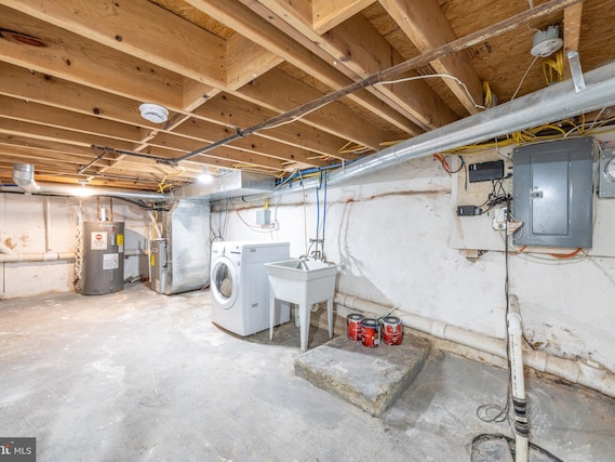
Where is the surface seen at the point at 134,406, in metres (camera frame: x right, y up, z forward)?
(-1.17, -1.19, 1.86)

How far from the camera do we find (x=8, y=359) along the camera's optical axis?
7.97 feet

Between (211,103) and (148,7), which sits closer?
(148,7)

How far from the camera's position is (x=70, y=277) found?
4919mm

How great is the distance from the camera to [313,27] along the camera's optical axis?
1.01 metres

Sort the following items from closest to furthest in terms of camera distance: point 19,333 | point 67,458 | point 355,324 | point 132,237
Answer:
point 67,458, point 355,324, point 19,333, point 132,237

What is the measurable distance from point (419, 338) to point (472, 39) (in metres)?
2.35

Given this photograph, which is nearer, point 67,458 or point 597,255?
point 67,458

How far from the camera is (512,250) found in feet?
6.96

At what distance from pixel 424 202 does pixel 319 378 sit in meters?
1.77

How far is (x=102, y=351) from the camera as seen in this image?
262 cm

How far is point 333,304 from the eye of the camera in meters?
3.29

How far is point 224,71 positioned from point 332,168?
1.83m

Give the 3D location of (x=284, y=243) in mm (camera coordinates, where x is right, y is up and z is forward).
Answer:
(-280, -159, 3359)

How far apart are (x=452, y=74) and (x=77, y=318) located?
462cm

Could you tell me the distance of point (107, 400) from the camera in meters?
1.91

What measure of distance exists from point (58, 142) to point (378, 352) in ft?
10.7

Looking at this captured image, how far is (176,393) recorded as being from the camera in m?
2.01

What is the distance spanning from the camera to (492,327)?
2.24m

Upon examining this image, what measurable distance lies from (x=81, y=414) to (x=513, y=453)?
258 centimetres

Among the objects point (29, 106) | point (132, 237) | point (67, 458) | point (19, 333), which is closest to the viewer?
point (67, 458)

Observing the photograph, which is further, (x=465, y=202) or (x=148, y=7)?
(x=465, y=202)

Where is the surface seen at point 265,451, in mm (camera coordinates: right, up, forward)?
(-231, -1204, 1498)
